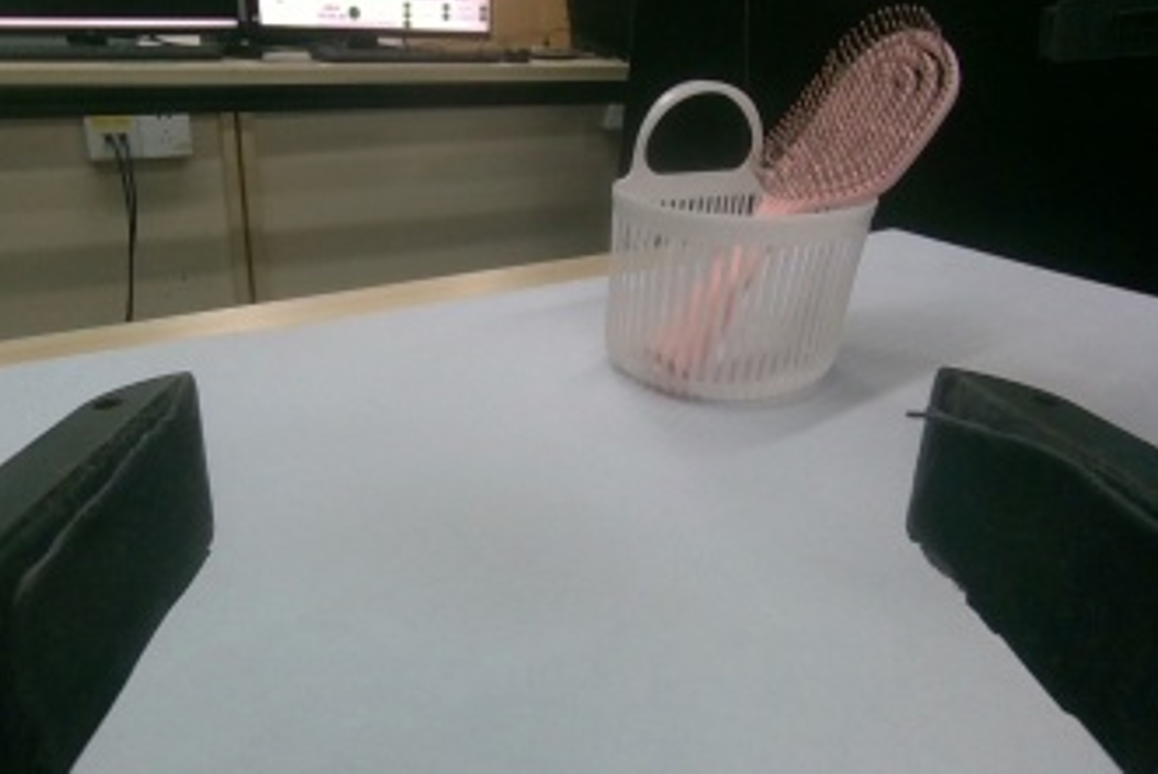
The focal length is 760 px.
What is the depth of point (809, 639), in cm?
22.9
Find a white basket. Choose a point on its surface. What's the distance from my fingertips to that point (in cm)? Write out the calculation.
Where the fingertips would meet: pixel (549, 404), depth ≈ 11.4 cm
White basket: pixel (732, 281), depth ≈ 33.6 cm
Ahead = object depth − fingertip depth = 33.6 − 11.4 = 22.2 cm
Right of the fingertips ≈ 10.0 cm
Down from the fingertips ≈ -3.9 cm
Distance = √(ahead² + right² + down²) = √(22.2² + 10.0² + (-3.9)²) = 24.7 cm
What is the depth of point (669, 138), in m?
1.47
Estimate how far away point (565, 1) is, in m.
2.20
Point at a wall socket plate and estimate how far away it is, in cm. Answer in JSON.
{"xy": [159, 138], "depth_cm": 132.3}
